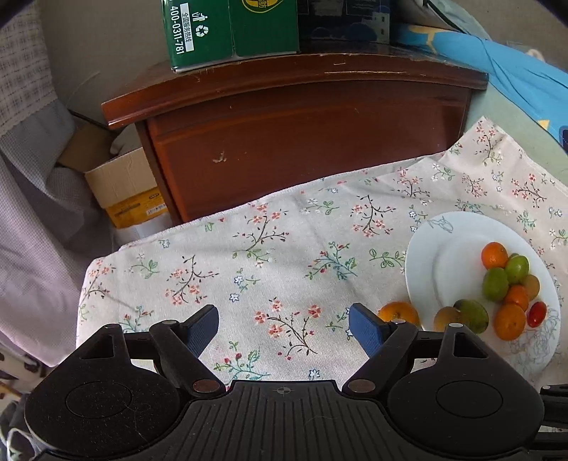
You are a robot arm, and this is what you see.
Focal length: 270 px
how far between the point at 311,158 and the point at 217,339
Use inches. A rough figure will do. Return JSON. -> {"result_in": 9}
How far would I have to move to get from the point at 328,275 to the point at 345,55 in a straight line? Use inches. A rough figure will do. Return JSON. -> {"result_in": 8}
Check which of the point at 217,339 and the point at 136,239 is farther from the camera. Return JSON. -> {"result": "point at 136,239"}
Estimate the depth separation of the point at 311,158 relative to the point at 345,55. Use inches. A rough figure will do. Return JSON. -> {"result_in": 4}
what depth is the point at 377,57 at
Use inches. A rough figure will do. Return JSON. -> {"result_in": 8}
